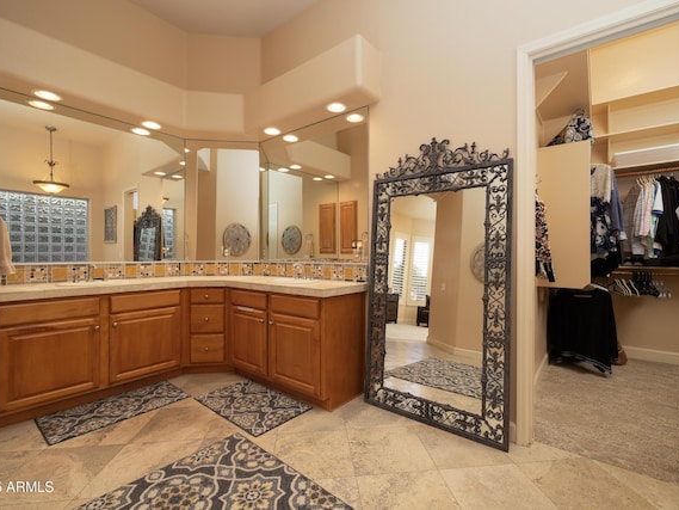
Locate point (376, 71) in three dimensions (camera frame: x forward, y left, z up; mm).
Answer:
(2607, -289, 1413)

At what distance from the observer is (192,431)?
85.2 inches

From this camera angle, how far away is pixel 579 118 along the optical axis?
3044 millimetres

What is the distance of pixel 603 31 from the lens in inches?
68.0

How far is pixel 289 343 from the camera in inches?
101

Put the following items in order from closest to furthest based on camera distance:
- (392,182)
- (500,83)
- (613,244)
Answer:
(500,83), (392,182), (613,244)

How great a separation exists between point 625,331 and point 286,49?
4723 mm

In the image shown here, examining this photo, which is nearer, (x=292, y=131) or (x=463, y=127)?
(x=463, y=127)

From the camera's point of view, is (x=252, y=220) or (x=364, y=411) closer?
(x=364, y=411)

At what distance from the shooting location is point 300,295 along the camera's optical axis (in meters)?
2.46

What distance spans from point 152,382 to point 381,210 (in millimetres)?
2414

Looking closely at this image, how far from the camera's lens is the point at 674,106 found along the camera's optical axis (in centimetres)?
337

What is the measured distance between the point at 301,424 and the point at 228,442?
45 cm

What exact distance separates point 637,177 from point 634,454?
2.99m

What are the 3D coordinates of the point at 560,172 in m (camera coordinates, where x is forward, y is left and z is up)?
(2.94, -1.96, 0.73)

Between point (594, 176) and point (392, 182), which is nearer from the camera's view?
point (392, 182)

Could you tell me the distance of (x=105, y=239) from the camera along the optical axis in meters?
3.10

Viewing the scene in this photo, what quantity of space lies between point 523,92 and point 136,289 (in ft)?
9.93

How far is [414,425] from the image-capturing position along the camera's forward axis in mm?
2191

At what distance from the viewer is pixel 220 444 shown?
2006mm

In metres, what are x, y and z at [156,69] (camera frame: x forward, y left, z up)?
(3.33, 1.75, 1.78)

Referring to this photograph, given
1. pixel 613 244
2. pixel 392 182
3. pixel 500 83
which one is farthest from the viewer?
pixel 613 244

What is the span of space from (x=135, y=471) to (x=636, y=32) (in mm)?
3423
